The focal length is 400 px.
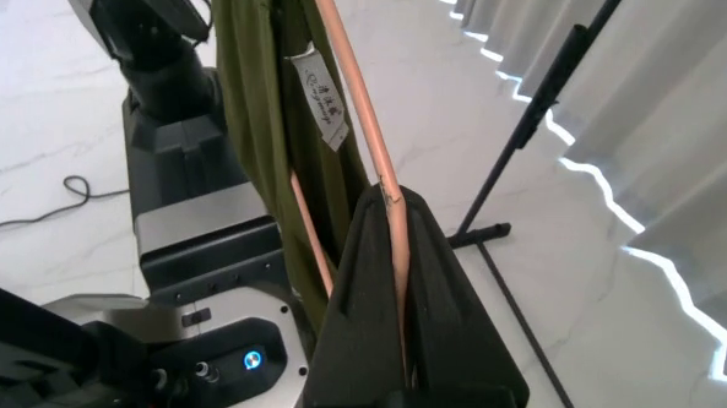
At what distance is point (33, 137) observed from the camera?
1294 millimetres

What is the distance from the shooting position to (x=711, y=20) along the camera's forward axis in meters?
1.054

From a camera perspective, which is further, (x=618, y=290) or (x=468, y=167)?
(x=468, y=167)

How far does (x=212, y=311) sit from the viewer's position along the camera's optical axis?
0.382 metres

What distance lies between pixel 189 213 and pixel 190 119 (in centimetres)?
13.3

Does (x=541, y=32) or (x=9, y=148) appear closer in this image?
(x=9, y=148)

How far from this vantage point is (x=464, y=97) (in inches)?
66.70

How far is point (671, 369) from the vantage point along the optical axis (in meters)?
1.118

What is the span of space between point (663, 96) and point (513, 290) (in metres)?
0.757

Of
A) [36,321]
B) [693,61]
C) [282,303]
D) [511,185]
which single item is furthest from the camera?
[511,185]

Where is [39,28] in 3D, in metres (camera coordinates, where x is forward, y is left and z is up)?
(1.614, 1.353, 0.733)

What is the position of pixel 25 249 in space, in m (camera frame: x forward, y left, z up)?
(1.076, 0.950, -0.127)

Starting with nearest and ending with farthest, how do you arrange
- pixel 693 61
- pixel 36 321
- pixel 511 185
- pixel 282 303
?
pixel 36 321
pixel 282 303
pixel 693 61
pixel 511 185

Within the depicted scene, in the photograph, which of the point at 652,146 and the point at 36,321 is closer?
the point at 36,321

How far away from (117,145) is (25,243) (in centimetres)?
39.6

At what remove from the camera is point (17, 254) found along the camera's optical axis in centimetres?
106.8

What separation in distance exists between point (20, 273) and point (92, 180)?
32.6 cm

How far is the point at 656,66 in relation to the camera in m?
1.205

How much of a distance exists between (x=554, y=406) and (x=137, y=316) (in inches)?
42.13

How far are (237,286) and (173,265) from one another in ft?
0.231

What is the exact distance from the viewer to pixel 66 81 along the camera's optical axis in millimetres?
1447

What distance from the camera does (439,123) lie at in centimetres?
158.7

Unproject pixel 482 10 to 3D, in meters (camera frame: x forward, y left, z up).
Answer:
(1.884, -0.562, 0.917)
